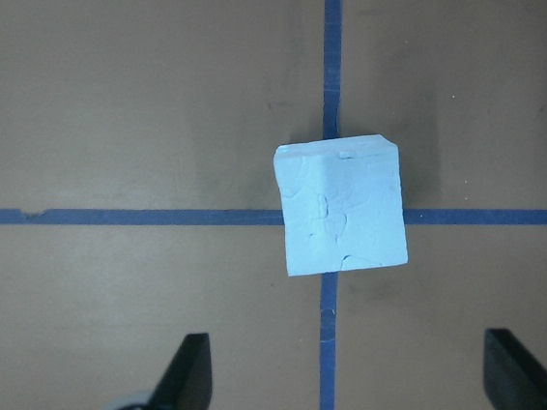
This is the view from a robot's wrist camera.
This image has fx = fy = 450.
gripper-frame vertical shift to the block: Up by 47 mm.
